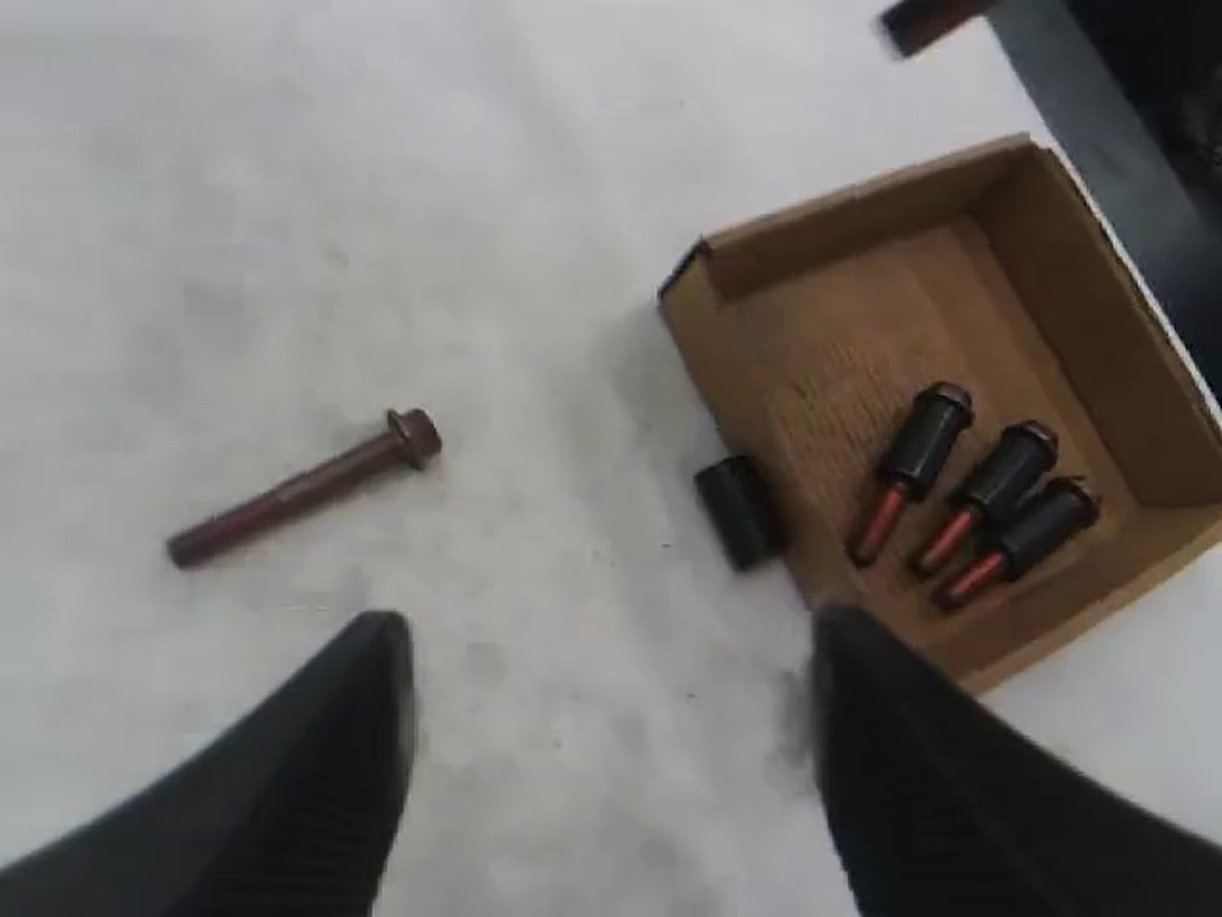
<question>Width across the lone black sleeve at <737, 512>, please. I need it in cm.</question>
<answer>2.1 centimetres</answer>
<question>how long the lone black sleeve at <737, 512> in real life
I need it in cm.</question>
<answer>3.4 centimetres</answer>
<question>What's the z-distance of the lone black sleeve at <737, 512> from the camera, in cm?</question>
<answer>28.6 centimetres</answer>
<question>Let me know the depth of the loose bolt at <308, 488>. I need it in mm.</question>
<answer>252 millimetres</answer>
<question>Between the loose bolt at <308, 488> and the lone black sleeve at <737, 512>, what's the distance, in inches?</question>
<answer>4.9 inches</answer>
